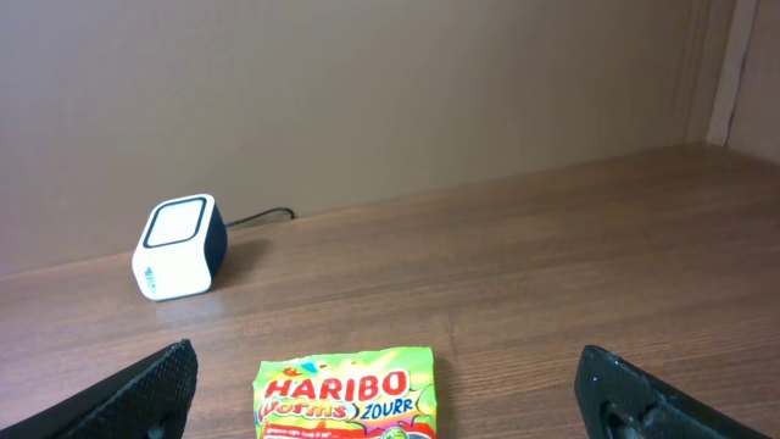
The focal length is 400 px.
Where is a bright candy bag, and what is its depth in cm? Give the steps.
Location: (339, 395)
Edges: (254, 393), (434, 393)
Apparent span = 434 − 254 = 180 px
Physical span ≈ 13.1 cm
Distance from the camera = focal length × physical span / apparent span = 400 × 13.1 / 180 = 29.1 cm
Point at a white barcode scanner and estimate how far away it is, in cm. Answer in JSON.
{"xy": [183, 244], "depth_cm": 47.6}
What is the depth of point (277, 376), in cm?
30.7
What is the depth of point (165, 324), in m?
0.442
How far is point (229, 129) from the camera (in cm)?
57.4
